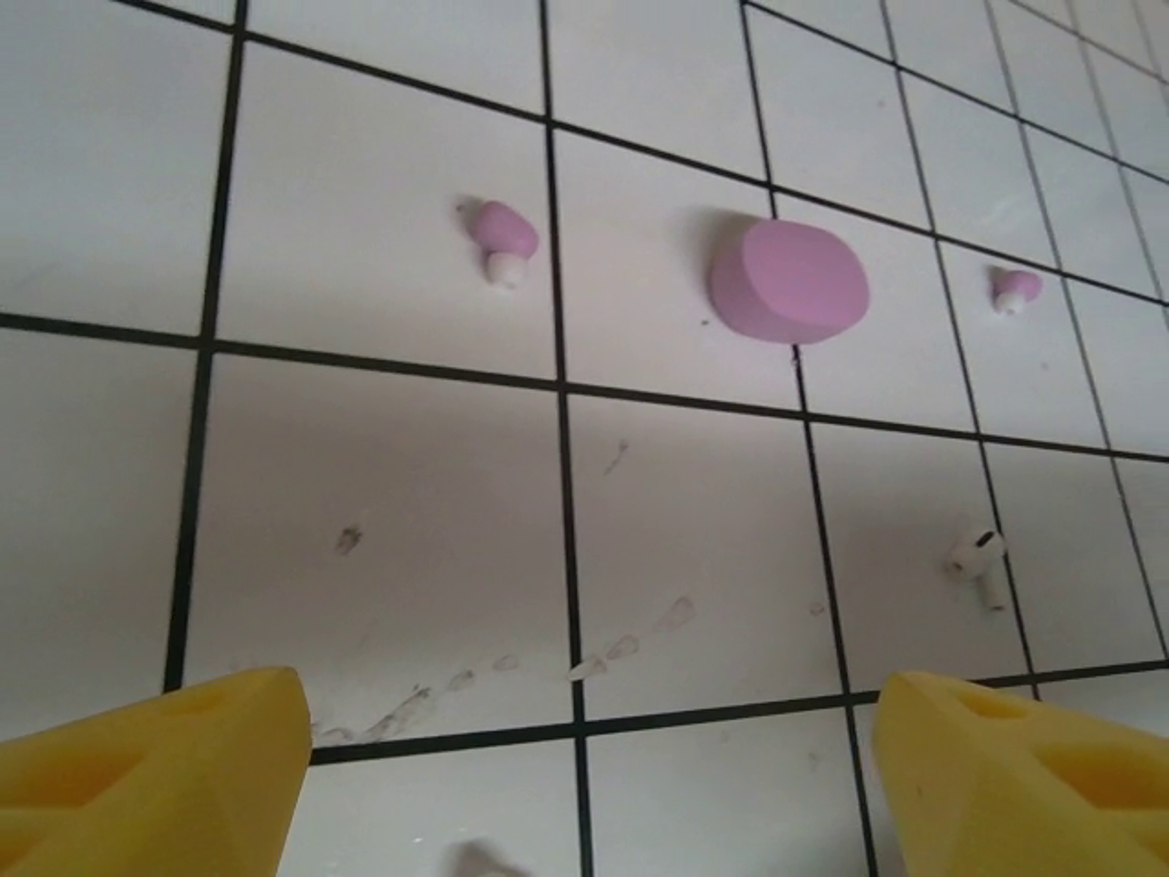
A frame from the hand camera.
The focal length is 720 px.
With the gripper opened to 2 cm, will the pale purple charging case seen at column 789, row 284 fit between the fingers? Answer yes or no. -> No.
